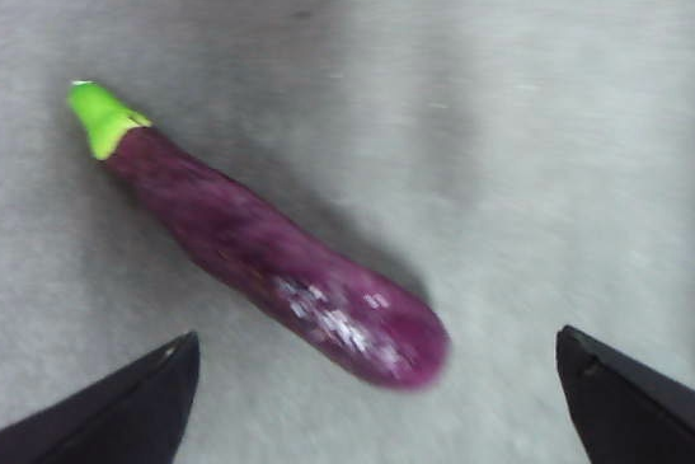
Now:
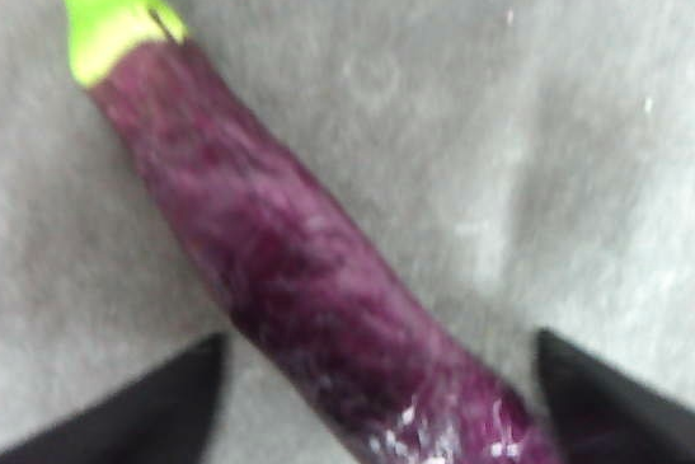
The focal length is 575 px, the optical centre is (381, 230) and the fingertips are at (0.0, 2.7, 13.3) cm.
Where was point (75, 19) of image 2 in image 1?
[90, 128]
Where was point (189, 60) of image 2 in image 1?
[155, 134]
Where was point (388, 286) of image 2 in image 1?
[289, 227]
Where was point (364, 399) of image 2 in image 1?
[287, 287]
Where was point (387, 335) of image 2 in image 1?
[292, 250]
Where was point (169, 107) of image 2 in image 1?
[149, 159]
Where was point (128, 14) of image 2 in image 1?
[118, 119]
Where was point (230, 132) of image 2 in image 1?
[183, 164]
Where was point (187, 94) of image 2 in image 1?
[157, 151]
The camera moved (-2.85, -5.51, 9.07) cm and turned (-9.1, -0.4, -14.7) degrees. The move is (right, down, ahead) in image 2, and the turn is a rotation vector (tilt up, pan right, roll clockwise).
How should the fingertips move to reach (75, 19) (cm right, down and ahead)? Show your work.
Same point in image 1: (90, 128)
Lens distortion: small
Corrected for the turn = (90, 128) rotated by (9.1, 0.4, 14.7) degrees = (129, -43)
Shift in y = -43 - 19 = -62 px
Pixels from centre = -43 - 230 = -273 px
Depth = (focal length * move down - pixels from centre * move ahead) / shift = (575 * (-5.51) - (-273) * 9.07) / (-62) = (-3168.25 - (-2476.11)) / (-62) = -692.14 / (-62) = 11.2 cm
Right of the camera = (x - centre x) * depth / focal length = (75 - 381) * 11.2 / 575 = -6.0 cm
Down from the camera = (y - centre y) * depth / focal length = (19 - 230) * 11.2 / 575 = -4.1 cm
Offset = (right, down, depth) - fingertips = (-6.0, -4.1, 11.2) - (0.0, 2.7, 13.3) = (-6.0, -6.8, -2.1) cm
Between the fingers? no
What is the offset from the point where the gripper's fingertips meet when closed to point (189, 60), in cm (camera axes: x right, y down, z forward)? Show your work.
Same point in image 1: (155, 134)
Lens distortion: small
Corrected for the turn = (155, 134) rotated by (9.1, 0.4, 14.7) degrees = (194, -19)
Shift in y = -19 - 60 = -79 px
Pixels from centre = -19 - 230 = -249 px
Depth = (focal length * move down - pixels from centre * move ahead) / shift = (575 * (-5.51) - (-249) * 9.07) / (-79) = (-3168.25 - (-2258.43)) / (-79) = -909.82 / (-79) = 11.5 cm
Right of the camera = (x - centre x) * depth / focal length = (189 - 381) * 11.5 / 575 = -3.8 cm
Down from the camera = (y - centre y) * depth / focal length = (60 - 230) * 11.5 / 575 = -3.4 cm
Offset = (right, down, depth) - fingertips = (-3.8, -3.4, 11.5) - (0.0, 2.7, 13.3) = (-3.8, -6.1, -1.8) cm
Between the fingers? no
